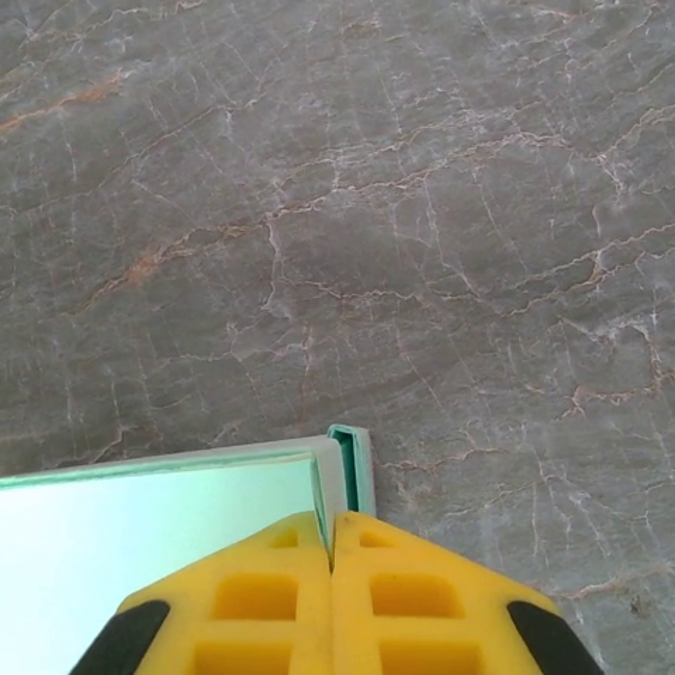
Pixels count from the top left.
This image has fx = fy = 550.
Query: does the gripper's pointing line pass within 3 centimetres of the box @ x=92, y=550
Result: No.
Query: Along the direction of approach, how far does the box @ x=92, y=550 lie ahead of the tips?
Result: Approx. 0.8 centimetres.
